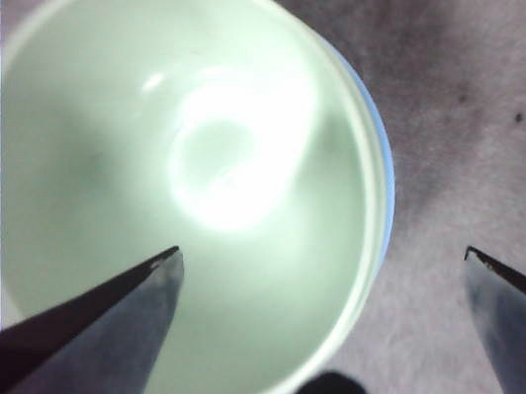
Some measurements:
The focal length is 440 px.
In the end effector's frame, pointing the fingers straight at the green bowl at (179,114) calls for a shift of 65 millimetres left and 24 millimetres up.
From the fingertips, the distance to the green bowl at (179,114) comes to 107 millimetres.
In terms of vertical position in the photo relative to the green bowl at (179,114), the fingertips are further down.
